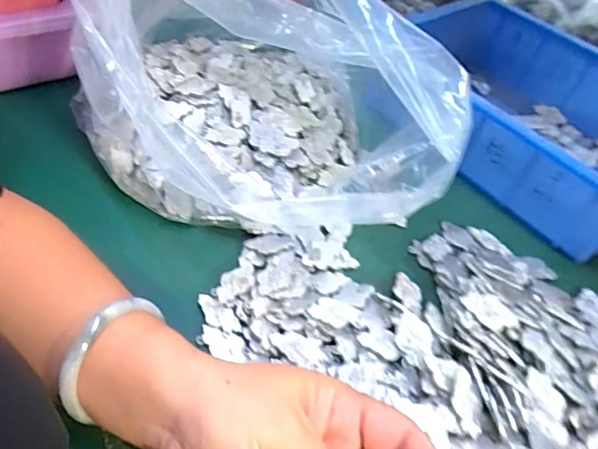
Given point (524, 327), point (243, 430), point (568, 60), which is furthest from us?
point (568, 60)

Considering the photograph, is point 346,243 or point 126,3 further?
point 346,243

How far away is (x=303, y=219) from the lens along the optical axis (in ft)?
1.326

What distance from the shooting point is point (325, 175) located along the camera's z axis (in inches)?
17.38

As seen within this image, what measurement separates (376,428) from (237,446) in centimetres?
6.2

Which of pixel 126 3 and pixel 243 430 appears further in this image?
pixel 126 3

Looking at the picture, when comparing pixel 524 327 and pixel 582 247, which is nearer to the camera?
pixel 524 327

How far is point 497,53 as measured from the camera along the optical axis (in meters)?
0.632

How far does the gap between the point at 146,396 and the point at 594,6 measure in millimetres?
676

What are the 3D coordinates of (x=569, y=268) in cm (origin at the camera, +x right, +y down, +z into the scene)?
(23.0, 3.6, 44.9)

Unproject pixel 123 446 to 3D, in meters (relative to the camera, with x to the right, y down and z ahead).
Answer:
(-0.107, 0.135, 0.290)

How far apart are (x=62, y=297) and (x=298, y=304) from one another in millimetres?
166

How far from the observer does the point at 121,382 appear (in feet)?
0.739

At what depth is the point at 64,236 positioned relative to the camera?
292 millimetres

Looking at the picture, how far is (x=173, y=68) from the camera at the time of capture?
44.8cm

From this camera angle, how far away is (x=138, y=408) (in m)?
0.221

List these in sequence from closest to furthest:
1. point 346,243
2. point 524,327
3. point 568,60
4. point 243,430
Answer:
point 243,430 → point 524,327 → point 346,243 → point 568,60

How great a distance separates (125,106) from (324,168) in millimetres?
184

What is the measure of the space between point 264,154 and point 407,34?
0.487 ft

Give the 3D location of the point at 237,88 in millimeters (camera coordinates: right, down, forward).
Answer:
(-59, -127, 447)

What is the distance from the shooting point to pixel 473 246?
1.443ft

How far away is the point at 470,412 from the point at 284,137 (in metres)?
0.255

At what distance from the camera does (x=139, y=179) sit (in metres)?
0.404
